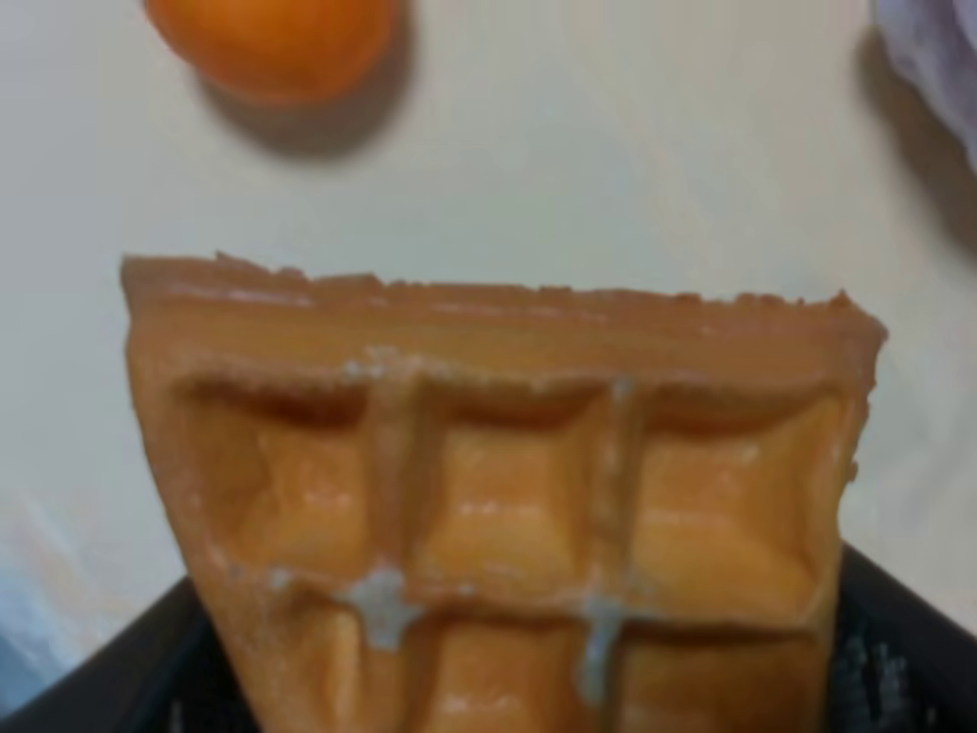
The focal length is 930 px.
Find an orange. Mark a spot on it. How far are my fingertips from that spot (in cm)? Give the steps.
Where the fingertips would meet: pixel (511, 599), depth ~ 12.0 cm
Orange: pixel (272, 52), depth ~ 24.7 cm
Forward = object depth - fingertip depth = 24.7 - 12.0 = 12.7 cm
Right of the fingertips ~ -6.0 cm
Down from the fingertips ~ -11.3 cm
Total distance = sqrt(forward**2 + right**2 + down**2) = sqrt(12.7**2 + (-6.0)**2 + (-11.3)**2) = 18.0 cm
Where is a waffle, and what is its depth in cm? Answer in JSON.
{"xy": [466, 510], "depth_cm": 8.2}
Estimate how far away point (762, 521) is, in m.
0.084
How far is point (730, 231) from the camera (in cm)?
29.7
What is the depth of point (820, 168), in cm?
29.4
